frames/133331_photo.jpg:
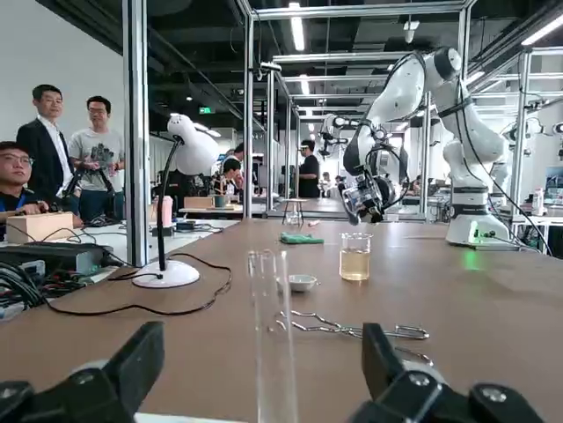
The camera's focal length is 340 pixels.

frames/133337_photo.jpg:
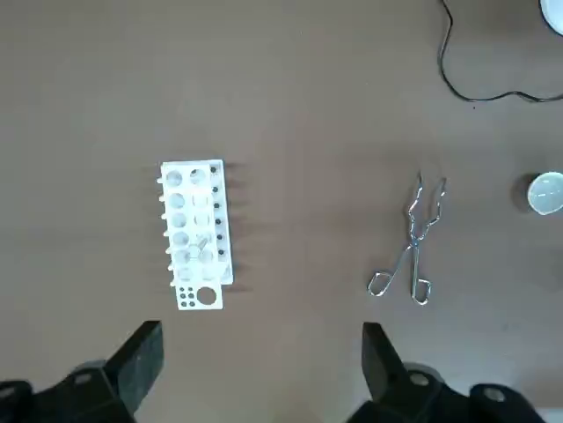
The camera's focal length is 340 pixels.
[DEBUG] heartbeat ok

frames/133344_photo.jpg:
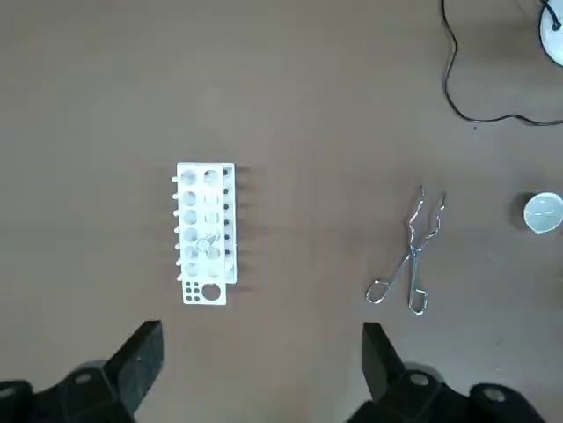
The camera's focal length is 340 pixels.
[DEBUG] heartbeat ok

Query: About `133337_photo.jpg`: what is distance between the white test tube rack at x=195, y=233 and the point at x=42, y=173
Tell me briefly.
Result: About 314 millimeters.
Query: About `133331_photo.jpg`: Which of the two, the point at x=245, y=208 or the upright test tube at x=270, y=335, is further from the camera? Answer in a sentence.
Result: That would be the point at x=245, y=208.
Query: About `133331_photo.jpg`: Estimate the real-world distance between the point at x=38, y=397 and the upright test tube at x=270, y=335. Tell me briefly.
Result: About 339 millimeters, straight-line.
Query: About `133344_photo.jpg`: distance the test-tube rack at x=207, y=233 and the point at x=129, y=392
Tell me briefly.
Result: Around 422 millimeters.
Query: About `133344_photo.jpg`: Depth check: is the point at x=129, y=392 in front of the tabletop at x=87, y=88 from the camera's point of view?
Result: yes
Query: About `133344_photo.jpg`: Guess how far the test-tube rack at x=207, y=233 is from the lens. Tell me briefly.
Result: Close to 528 millimeters.
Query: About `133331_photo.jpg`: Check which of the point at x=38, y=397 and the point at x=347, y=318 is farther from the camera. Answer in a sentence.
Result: The point at x=347, y=318 lies farther out.
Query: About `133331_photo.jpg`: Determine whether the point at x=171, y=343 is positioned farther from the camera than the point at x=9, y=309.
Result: no
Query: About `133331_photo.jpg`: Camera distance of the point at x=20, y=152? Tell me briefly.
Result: 1842 millimeters.
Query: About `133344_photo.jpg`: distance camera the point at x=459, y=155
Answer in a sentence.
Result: Its depth is about 574 millimeters.
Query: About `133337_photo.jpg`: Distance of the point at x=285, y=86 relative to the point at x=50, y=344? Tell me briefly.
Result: ~658 millimeters
